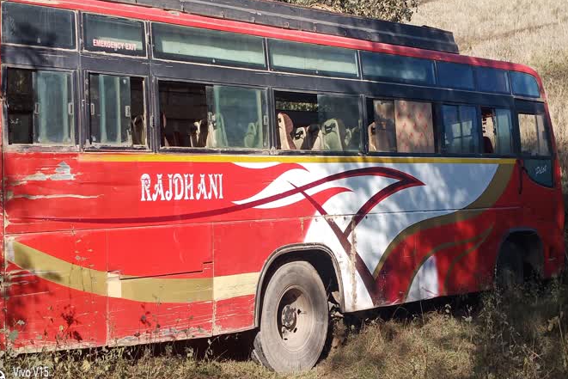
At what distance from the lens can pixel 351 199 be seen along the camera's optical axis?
27.9 ft

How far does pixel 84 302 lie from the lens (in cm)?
606

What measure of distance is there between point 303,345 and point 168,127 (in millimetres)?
3072

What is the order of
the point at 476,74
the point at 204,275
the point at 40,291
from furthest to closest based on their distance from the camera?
the point at 476,74 > the point at 204,275 > the point at 40,291

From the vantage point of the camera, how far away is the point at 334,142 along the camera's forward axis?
8491mm

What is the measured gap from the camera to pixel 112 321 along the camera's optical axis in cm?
623

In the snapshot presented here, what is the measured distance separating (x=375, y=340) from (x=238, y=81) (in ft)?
12.1

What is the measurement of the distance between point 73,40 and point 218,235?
2.37m

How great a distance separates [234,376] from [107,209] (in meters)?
2.25

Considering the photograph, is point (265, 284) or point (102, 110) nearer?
point (102, 110)

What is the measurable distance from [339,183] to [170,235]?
2498 mm

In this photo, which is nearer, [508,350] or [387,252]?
[508,350]

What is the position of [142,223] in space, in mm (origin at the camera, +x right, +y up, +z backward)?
(-1343, -325, -6493)

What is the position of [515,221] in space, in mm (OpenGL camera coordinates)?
(3636, -500, -10858)

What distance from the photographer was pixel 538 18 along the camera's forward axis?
42.1 m

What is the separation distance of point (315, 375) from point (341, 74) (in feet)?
12.0

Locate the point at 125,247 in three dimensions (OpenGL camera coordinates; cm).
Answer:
(-147, -53, -636)

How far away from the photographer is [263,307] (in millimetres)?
7650

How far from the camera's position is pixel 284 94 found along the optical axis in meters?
8.05

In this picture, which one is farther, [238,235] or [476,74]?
[476,74]

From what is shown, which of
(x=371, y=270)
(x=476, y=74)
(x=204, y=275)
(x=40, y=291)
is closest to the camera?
(x=40, y=291)

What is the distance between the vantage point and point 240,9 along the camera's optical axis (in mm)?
8050

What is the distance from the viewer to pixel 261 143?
7656 mm
